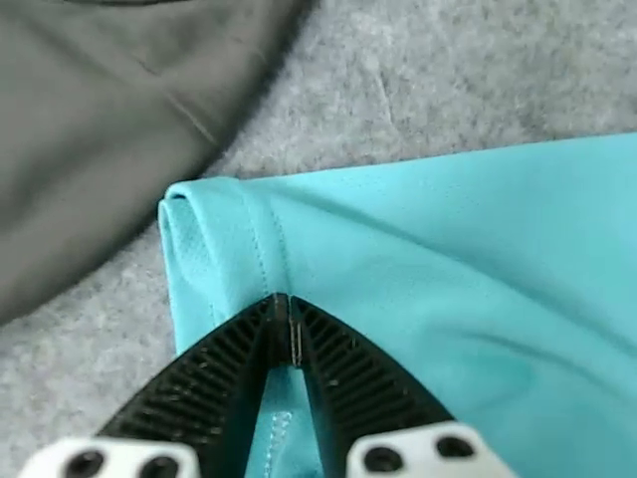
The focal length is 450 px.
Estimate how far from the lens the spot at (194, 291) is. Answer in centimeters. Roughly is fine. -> 13 centimeters
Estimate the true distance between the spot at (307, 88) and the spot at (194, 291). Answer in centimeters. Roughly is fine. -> 7 centimeters
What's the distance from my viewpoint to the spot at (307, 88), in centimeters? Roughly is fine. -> 14 centimeters
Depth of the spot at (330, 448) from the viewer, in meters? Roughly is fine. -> 0.08 meters
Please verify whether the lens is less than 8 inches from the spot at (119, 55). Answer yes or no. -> yes
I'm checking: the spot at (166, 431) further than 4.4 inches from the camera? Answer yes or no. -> no
